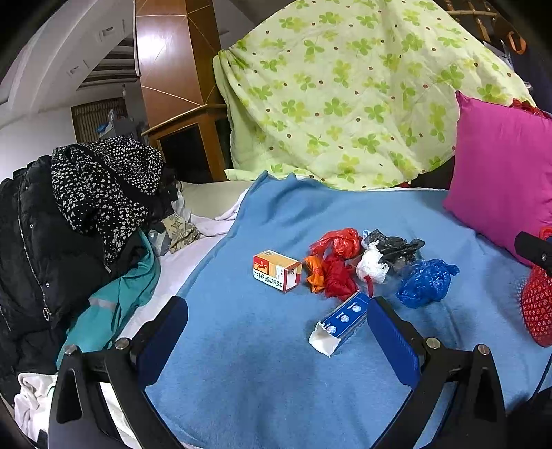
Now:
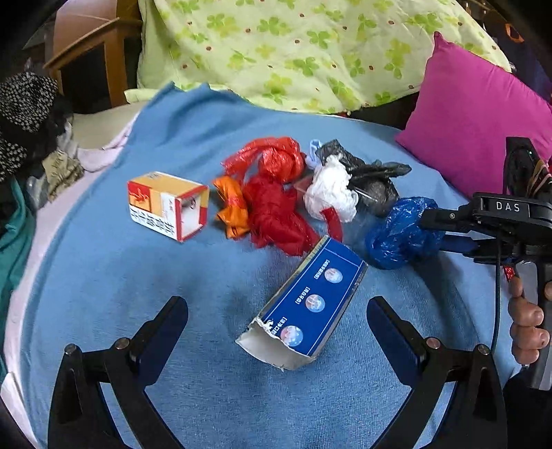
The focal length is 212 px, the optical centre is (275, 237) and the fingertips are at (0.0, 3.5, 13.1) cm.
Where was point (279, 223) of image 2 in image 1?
[339, 284]
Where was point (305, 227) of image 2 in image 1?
[354, 286]
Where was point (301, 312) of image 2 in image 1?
[337, 321]
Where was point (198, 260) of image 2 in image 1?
[293, 302]
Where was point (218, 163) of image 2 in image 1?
[307, 246]
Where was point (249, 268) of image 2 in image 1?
[322, 308]
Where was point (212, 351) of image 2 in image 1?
[294, 344]
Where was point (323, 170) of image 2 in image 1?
[365, 253]
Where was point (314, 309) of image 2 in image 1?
[343, 321]
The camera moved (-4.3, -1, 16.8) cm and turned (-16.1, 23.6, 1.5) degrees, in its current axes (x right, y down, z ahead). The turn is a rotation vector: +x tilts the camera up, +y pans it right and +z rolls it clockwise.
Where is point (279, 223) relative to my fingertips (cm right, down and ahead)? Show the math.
Same point in image 1: (339, 284)
Lens distortion: too large to triangulate
Depth by eye ≈ 19.0 cm
Right of the camera = (x - centre x) * depth / focal length = (279 - 275) * 19.0 / 212 = 0.4 cm
Down from the camera = (y - centre y) * depth / focal length = (223 - 237) * 19.0 / 212 = -1.3 cm
From the fingertips = (right, down, depth) - fingertips = (0.4, -1.3, 19.0) - (0.0, 3.5, 13.1) = (0.4, -4.8, 5.9) cm
Between the fingers? no
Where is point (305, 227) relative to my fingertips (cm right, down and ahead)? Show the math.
Same point in image 1: (354, 286)
Lens distortion: too large to triangulate
Depth by eye ≈ 19.9 cm
Right of the camera = (x - centre x) * depth / focal length = (305 - 275) * 19.9 / 212 = 2.8 cm
Down from the camera = (y - centre y) * depth / focal length = (227 - 237) * 19.9 / 212 = -0.9 cm
From the fingertips = (right, down, depth) - fingertips = (2.8, -0.9, 19.9) - (0.0, 3.5, 13.1) = (2.8, -4.4, 6.8) cm
Between the fingers? no
